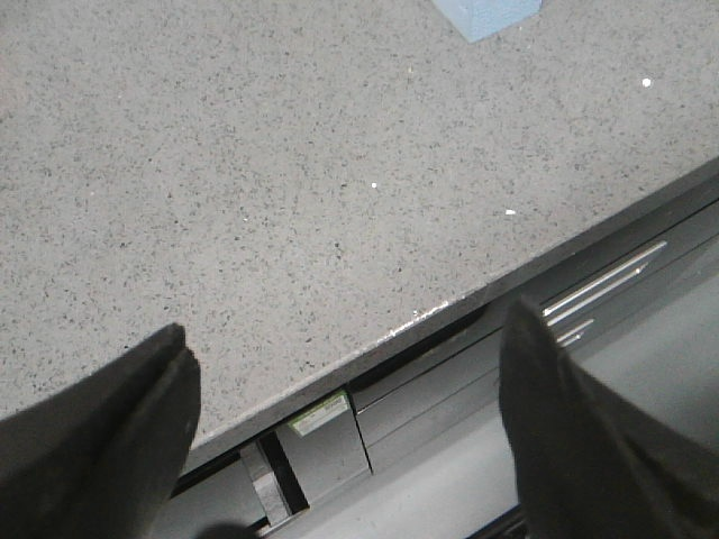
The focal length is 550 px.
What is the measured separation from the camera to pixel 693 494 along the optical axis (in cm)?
6.4

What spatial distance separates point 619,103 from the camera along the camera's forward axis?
1.180 feet

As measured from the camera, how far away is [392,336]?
0.979ft

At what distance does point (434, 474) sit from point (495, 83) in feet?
2.85

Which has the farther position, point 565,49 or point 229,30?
point 229,30

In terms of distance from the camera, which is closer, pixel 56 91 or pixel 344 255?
pixel 344 255

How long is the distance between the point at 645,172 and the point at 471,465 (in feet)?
2.79

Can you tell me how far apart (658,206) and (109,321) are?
13.31 inches

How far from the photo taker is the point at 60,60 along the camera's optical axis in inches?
16.00

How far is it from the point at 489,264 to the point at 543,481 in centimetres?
22.5

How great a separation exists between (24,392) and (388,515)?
88.3 cm

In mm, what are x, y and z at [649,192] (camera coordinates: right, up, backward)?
(172, 31, -330)

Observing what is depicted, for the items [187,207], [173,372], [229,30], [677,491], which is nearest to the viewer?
[677,491]

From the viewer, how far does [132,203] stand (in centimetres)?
34.5

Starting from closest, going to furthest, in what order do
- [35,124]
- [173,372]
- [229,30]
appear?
[173,372], [35,124], [229,30]

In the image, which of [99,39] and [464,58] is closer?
[464,58]

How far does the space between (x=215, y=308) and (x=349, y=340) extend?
7.9 cm

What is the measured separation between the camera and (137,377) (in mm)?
88

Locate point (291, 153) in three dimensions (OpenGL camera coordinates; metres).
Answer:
(-0.045, 0.059, -0.356)

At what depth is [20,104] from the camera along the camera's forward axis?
0.39m

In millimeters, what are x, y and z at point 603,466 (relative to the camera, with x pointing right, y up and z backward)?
(34, -31, -77)

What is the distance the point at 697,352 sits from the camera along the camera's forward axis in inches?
39.39

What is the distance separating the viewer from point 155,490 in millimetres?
94
